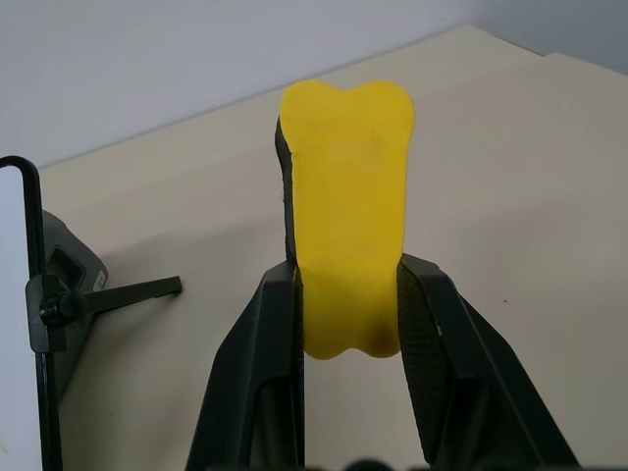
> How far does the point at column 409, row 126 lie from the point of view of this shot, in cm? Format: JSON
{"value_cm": 9.4}
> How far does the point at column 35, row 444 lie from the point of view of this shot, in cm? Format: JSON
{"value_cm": 15.3}
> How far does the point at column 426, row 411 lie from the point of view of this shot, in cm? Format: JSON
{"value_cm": 7.2}
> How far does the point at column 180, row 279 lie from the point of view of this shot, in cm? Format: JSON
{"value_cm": 29.0}
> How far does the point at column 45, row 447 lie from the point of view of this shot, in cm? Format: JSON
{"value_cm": 15.2}
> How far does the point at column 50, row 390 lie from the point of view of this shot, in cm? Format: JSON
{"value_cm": 15.7}
